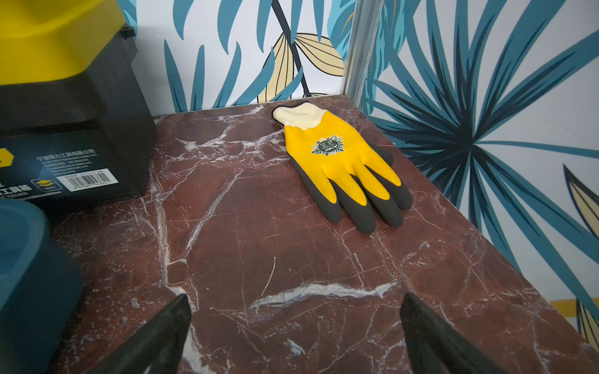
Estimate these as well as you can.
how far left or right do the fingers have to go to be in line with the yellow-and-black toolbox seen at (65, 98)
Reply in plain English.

About 16.2 cm left.

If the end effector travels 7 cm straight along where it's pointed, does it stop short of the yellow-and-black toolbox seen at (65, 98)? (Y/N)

Y

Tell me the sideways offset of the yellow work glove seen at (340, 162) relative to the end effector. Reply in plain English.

My estimate is 5.6 cm right.

